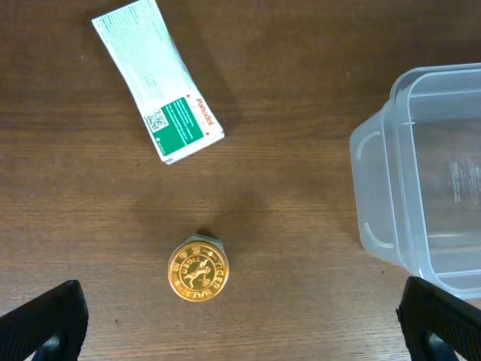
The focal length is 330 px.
Seen from the camera, the white cardboard packet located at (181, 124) lies at a depth of 24.2 cm.
To face the white cardboard packet head-on, the hand should translate 4.8 cm to the left and 0.3 cm up.
